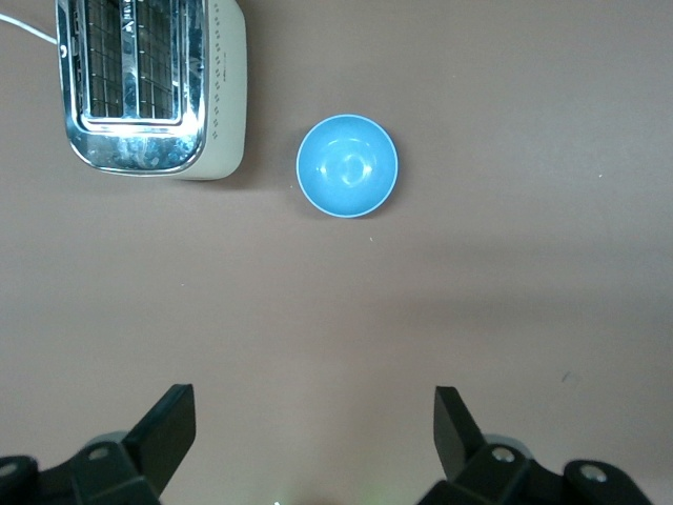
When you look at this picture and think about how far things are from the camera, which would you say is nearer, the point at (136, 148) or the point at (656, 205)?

The point at (136, 148)

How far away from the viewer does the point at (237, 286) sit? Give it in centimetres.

62.1 centimeters

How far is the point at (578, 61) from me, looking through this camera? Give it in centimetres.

55.6 centimeters

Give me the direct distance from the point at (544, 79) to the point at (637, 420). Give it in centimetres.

53.8 centimeters

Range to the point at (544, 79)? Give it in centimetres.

56.1 centimeters

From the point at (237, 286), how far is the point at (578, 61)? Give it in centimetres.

58.2 centimeters

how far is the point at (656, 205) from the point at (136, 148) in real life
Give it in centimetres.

68.7 centimeters

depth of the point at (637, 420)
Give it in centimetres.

63.1 centimeters

